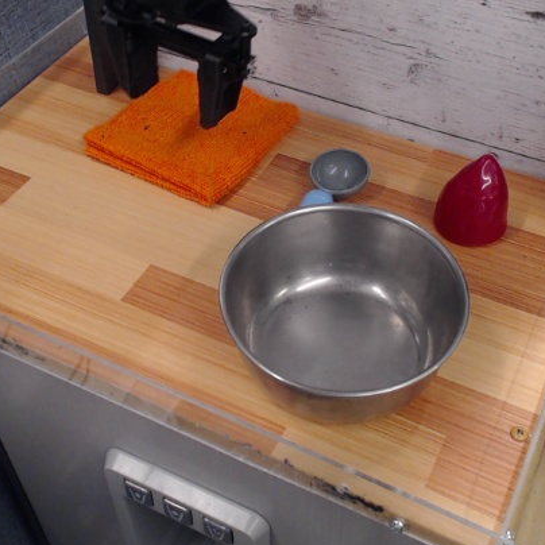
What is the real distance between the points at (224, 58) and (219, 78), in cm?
1.2
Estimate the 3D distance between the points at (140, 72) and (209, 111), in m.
0.058
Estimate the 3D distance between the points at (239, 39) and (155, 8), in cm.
4.9
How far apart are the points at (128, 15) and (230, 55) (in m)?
0.069
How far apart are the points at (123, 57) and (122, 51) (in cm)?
0.4
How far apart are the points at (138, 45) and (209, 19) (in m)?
0.062
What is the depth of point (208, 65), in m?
0.439
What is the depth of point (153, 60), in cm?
49.4
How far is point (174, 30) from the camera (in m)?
0.457
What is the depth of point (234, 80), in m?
0.470
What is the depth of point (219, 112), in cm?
46.2
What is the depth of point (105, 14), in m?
0.460
